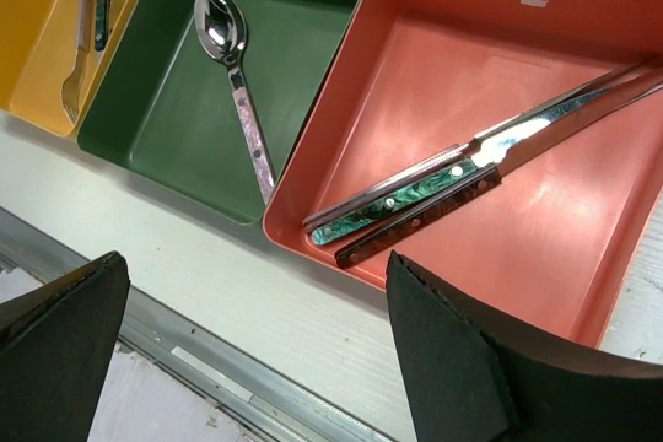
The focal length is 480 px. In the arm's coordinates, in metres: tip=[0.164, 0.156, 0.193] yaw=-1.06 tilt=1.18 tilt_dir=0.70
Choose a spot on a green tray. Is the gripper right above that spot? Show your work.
Green tray: pixel (162, 119)
Spot straight below the gripper: (384, 300)
Error right in the picture: about -0.185 m
Error up in the picture: about 0.160 m
Picture right, in the arm's axes = (cos(yaw), sin(yaw)) = (cos(-1.06), sin(-1.06)) = (0.489, -0.872)
Picture up, in the arm's axes = (-sin(yaw), cos(yaw)) = (0.872, 0.489)
Move = error right * picture right + error up * picture up = -0.185 * (0.489, -0.872) + 0.160 * (0.872, 0.489) = (0.049, 0.240) m
Goal = tip + move = (0.164, 0.156) + (0.049, 0.240) = (0.213, 0.396) m
Distance to move = sqrt(0.049^2 + 0.240^2) = 0.245 m
Lined up (within 0.02 m)? 0.245 >= 0.02, so no
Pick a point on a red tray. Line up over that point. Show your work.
Red tray: pixel (454, 46)
Spot straight below the gripper: (384, 300)
Error right in the picture: about 0.058 m
Error up in the picture: about 0.171 m
Picture right, in the arm's axes = (cos(yaw), sin(yaw)) = (cos(-1.06), sin(-1.06)) = (0.489, -0.872)
Picture up, in the arm's axes = (-sin(yaw), cos(yaw)) = (0.872, 0.489)
Move = error right * picture right + error up * picture up = 0.058 * (0.489, -0.872) + 0.171 * (0.872, 0.489) = (0.177, 0.033) m
Goal = tip + move = (0.164, 0.156) + (0.177, 0.033) = (0.341, 0.189) m
Distance to move = sqrt(0.177^2 + 0.033^2) = 0.180 m
Lined up before the move (within 0.02 m)? 0.180 >= 0.02, so no
